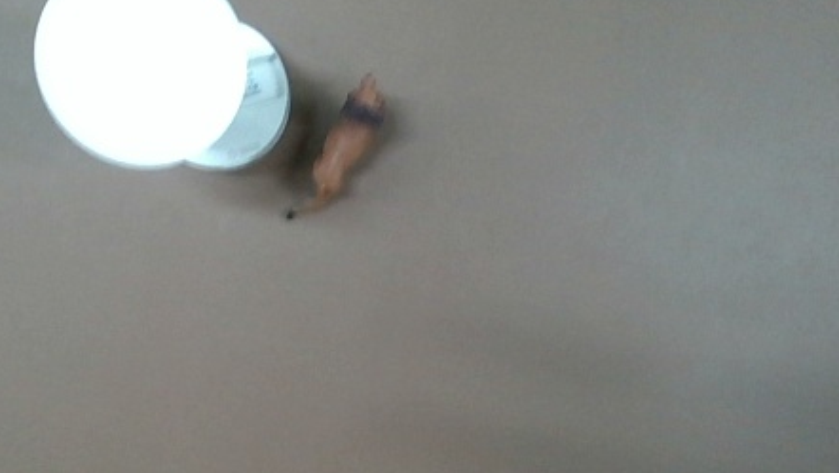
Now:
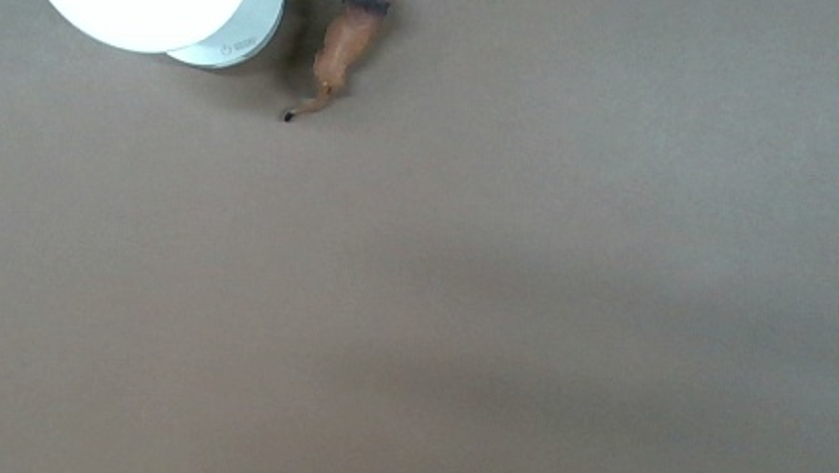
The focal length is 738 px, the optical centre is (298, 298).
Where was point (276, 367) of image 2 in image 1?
[272, 452]
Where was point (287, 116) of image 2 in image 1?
[289, 215]
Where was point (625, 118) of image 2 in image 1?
[613, 224]
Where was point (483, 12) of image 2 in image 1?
[475, 123]
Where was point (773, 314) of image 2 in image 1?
[768, 419]
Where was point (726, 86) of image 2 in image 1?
[711, 196]
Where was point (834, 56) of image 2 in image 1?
[817, 170]
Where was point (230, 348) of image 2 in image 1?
[229, 432]
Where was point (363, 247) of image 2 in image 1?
[359, 340]
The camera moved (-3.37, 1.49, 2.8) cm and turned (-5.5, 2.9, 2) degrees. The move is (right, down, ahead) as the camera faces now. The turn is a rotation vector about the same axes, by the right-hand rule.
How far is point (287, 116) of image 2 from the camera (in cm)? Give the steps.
Same point in image 1: (289, 215)
Lens distortion: small
With the camera's turn undone = (289, 215) rotated by (5.5, -2.9, -2) degrees = (247, 143)
Parallax in x = 247 − 287 = -40 px
Pixels from centre = 247 − 298 = -51 px
Depth = (focal length × move right − pixels from centre × move ahead) ÷ parallax = (738 × (-3.37) − (-51) × 2.8) ÷ (-40) = (-2487.06 − (-142.8)) ÷ (-40) = -2344.26 ÷ (-40) = 58.6 cm
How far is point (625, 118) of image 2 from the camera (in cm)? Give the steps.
Same point in image 1: (613, 224)
Lens distortion: small
With the camera's turn undone = (613, 224) rotated by (5.5, -2.9, -2) degrees = (570, 143)
Parallax in x = 570 − 625 = -55 px
Pixels from centre = 570 − 298 = 272 px
Depth = (focal length × move right − pixels from centre × move ahead) ÷ parallax = (738 × (-3.37) − 272 × 2.8) ÷ (-55) = (-2487.06 − 761.6) ÷ (-55) = -3248.66 ÷ (-55) = 59.1 cm
